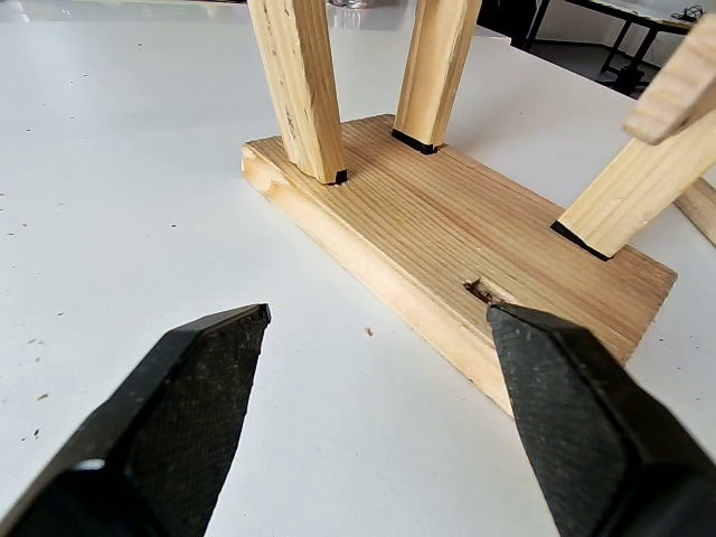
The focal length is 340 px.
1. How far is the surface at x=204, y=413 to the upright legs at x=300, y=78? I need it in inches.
6.7in
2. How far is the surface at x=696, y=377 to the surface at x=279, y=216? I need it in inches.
10.5in
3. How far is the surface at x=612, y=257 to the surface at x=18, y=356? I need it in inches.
11.8in
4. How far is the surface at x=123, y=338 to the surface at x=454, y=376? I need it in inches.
6.0in
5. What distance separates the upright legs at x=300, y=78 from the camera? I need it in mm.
174mm
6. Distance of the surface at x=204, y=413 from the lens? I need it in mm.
66mm
